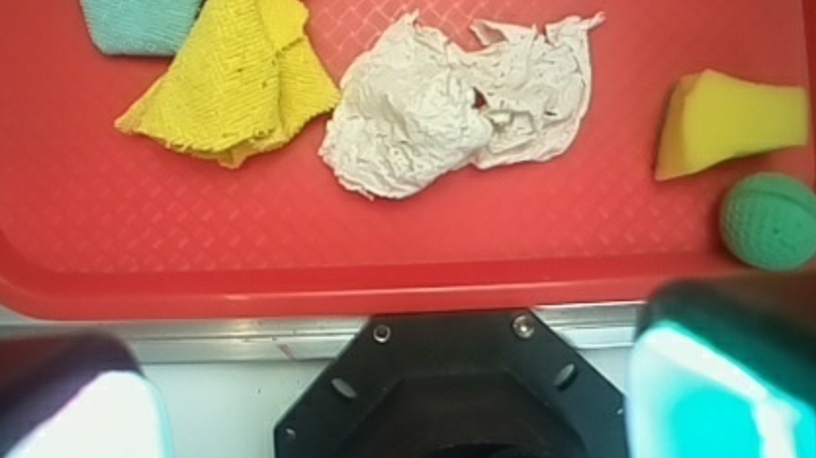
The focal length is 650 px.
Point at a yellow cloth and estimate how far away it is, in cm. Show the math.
Pixel: (247, 81)
Opposite edges: (195, 27), (315, 115)
Span in pixels = sqrt((315 - 195)**2 + (115 - 27)**2) = 149 px
True span ~ 5.9 cm
Depth = focal length * true span / span in pixels = 650 * 5.9 / 149 = 25.7 cm
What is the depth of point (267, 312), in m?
0.267
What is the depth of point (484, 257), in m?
0.283
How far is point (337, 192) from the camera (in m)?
0.282
